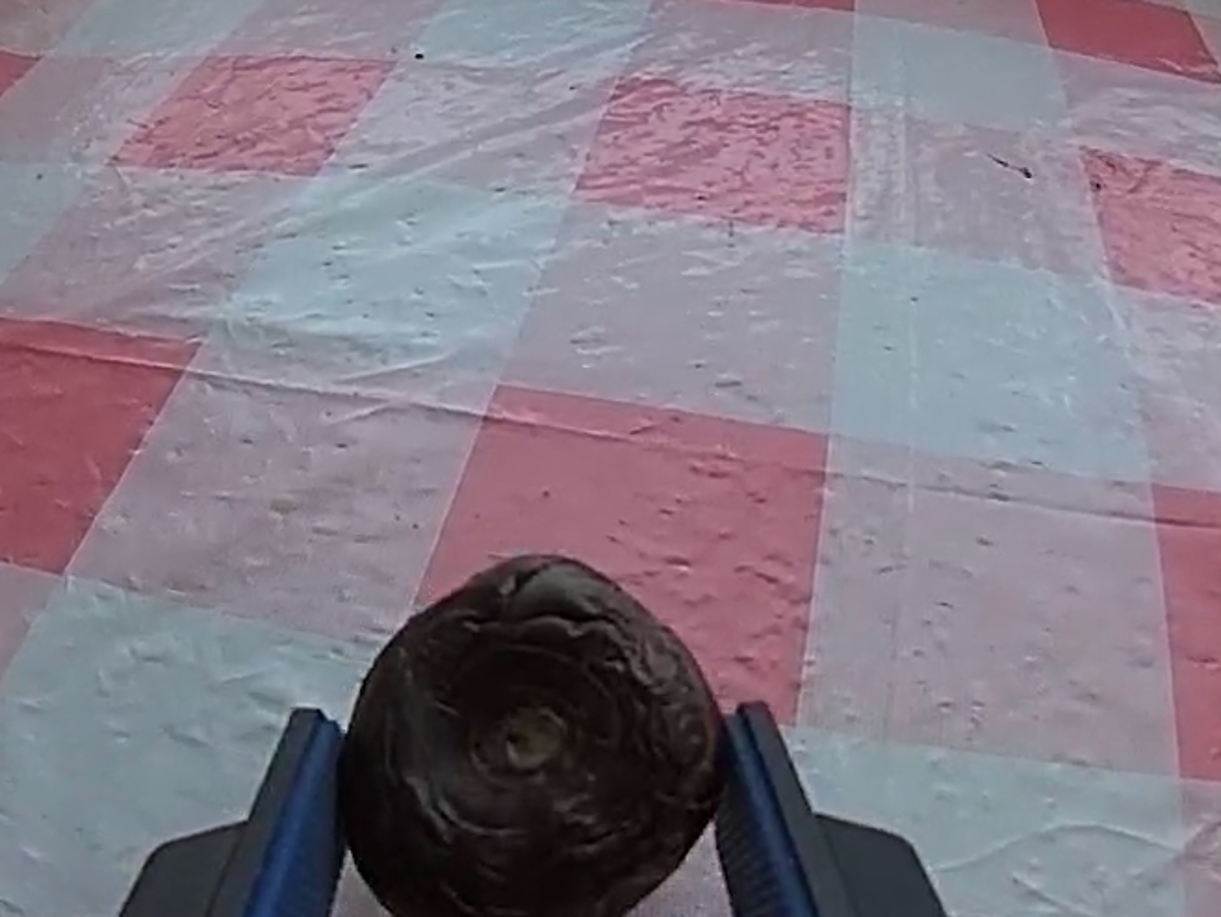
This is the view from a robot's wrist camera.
A grasp on the dark wrinkled fruit requires a jaw opening of about 4 cm.
The dark wrinkled fruit has a depth from the camera of 11 cm.
